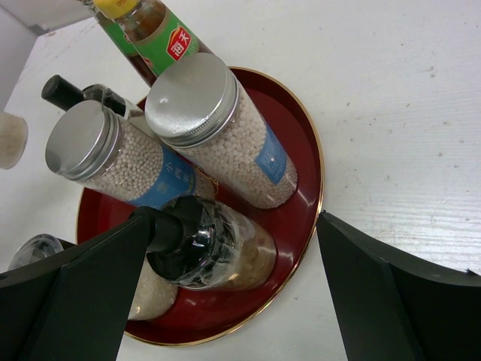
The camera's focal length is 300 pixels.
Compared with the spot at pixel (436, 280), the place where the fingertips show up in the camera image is higher.
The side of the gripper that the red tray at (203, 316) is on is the left.
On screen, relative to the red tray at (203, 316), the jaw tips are higher.
